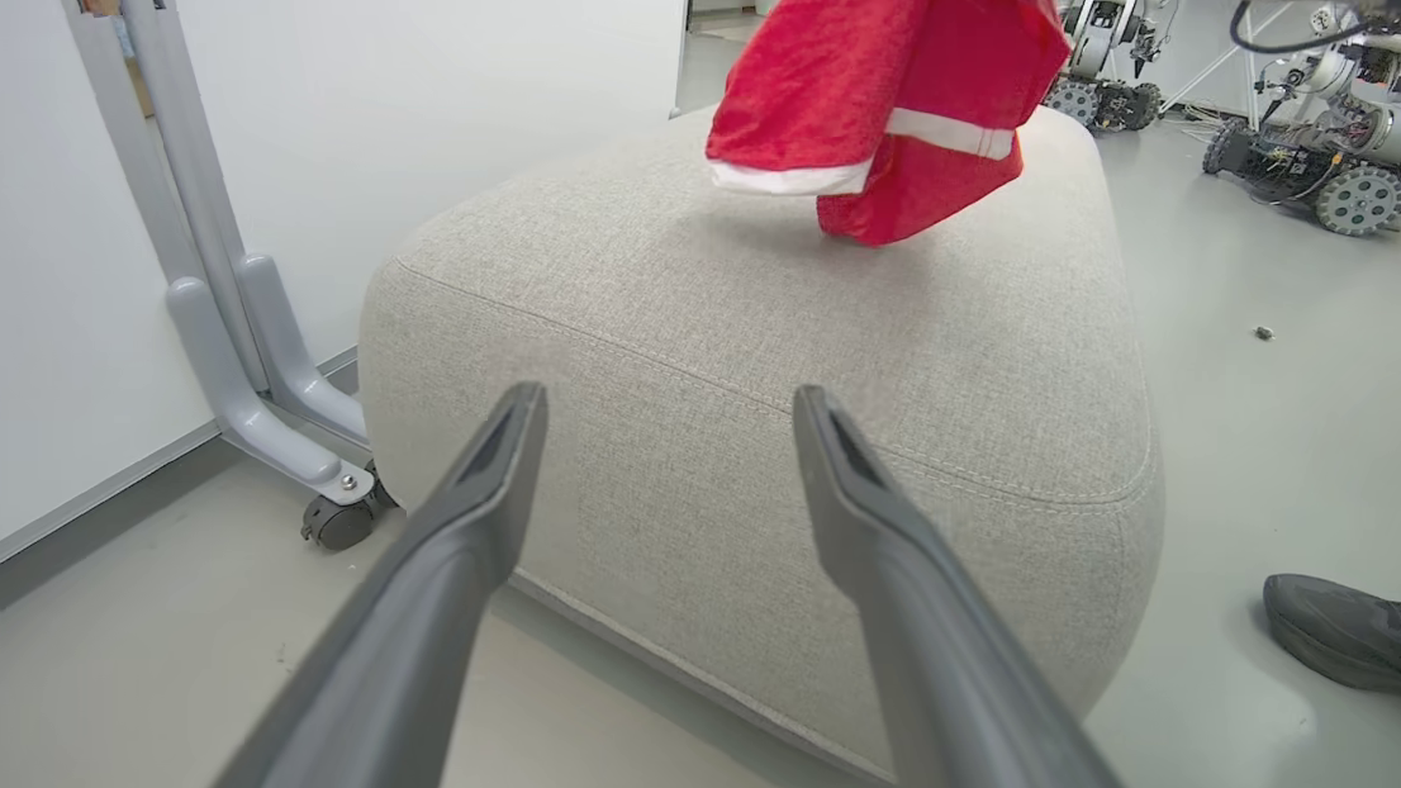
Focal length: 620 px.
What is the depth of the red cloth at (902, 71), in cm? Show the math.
Real span ≈ 15.3 cm
Endpoints: (767, 16), (1024, 122)
Span in the image = √((1024 - 767)² + (122 - 16)²) = 278 px
Distance from the camera = focal length × real span / span in the image = 620 × 15.3 / 278 = 34.1 cm
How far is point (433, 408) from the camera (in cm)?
43.6
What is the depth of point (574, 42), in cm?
97.3
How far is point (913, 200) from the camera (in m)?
0.389
